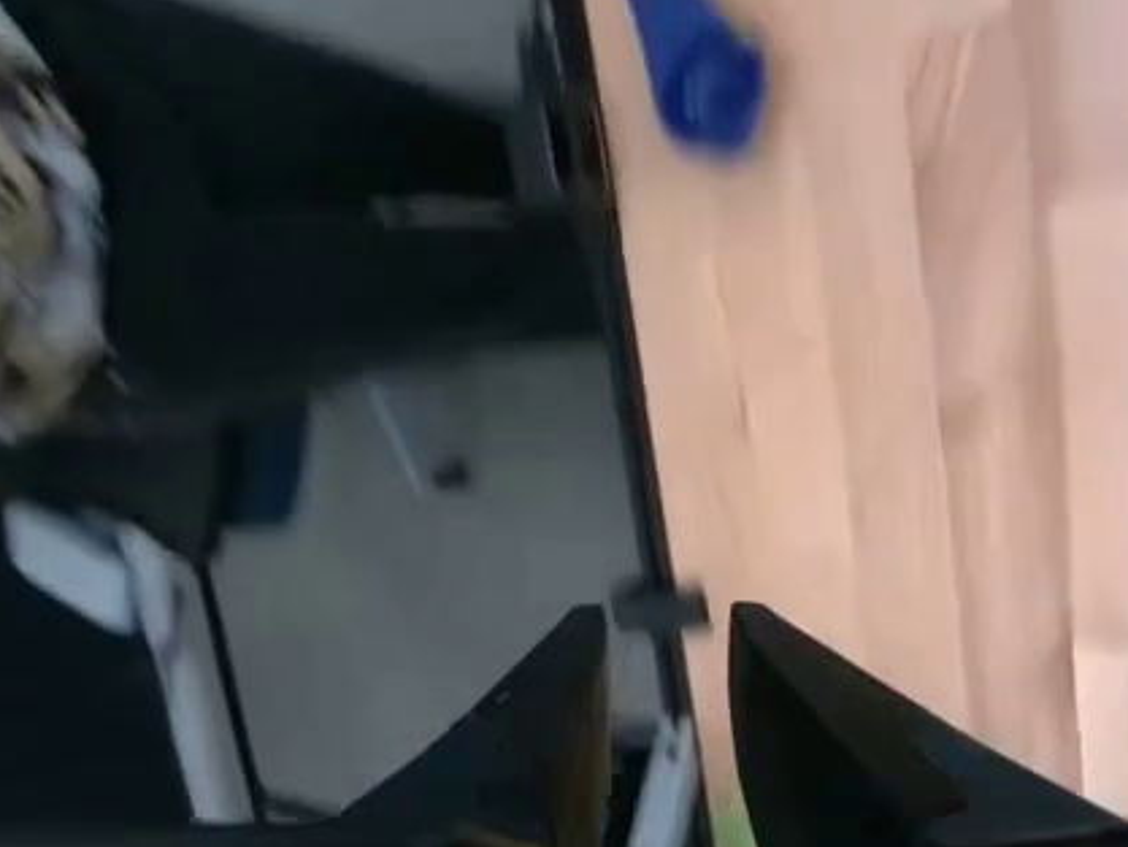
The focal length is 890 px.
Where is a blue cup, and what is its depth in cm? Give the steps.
Location: (704, 63)
Opposite edges: (650, 82), (760, 54)
Size in pixels = √((760 - 650)² + (82 - 54)²) = 114 px
Physical size ≈ 5.2 cm
Distance = focal length · physical size / size in pixels = 890 · 5.2 / 114 = 40.6 cm
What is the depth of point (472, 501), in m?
1.58
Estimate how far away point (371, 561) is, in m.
1.77
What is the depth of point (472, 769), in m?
0.07
